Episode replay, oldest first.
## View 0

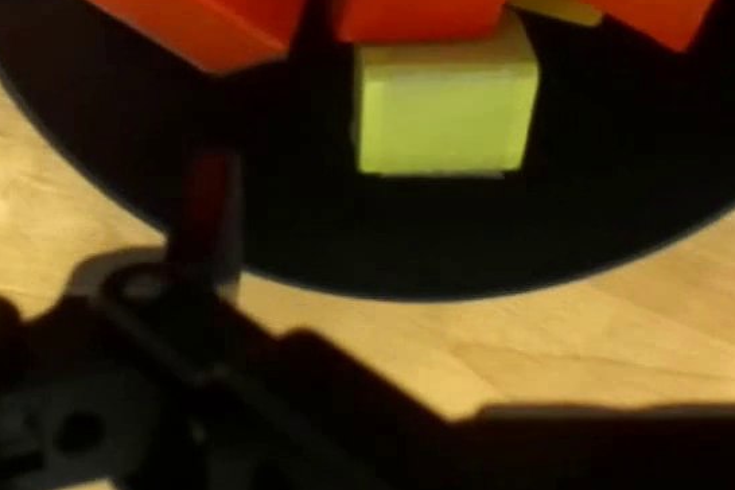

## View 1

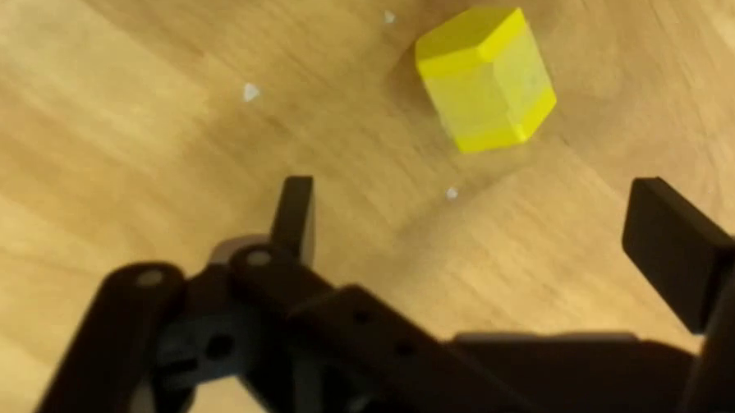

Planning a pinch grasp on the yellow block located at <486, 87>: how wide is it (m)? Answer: 0.040
